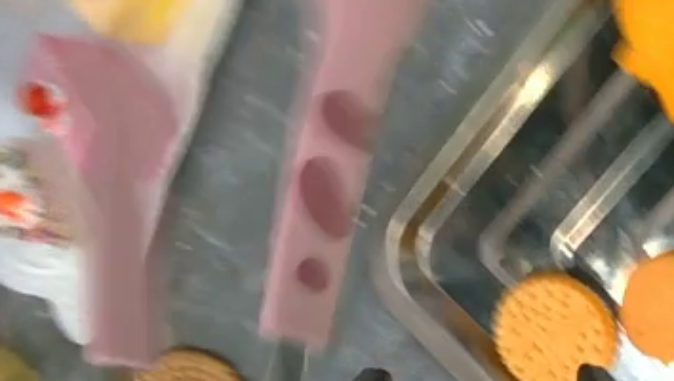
What is the distance between pixel (46, 92) and pixel (134, 8), measured point to point? (in cm) Roughly is fine.
5 centimeters.
So how far away from us is pixel (46, 92) in this picture? (in cm) Roughly is fine.
38 centimeters.
What is the Euclidean distance between pixel (570, 124) and pixel (505, 309)? (in cm) Roughly is fine.
8 centimeters.
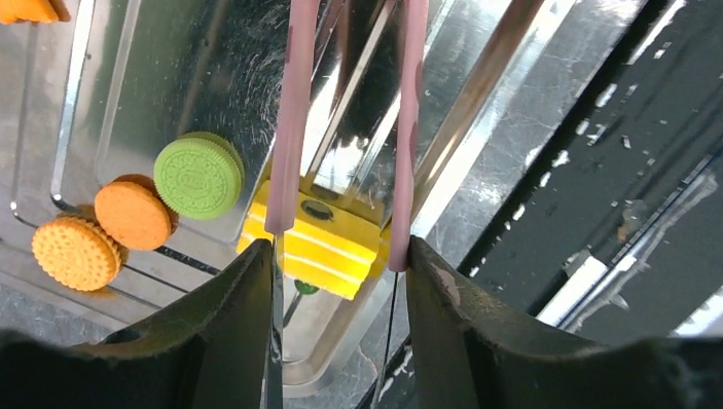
What is the distance between pixel (83, 164) and pixel (229, 371), measured point to point? (in cm) Roughly is fine.
20 centimeters.
So how far away from us is pixel (490, 150) in this picture? (in cm) Roughly is fine.
22 centimeters.
What is the Euclidean distance between pixel (265, 279) and pixel (168, 95)? (in cm) Roughly is fine.
14 centimeters.
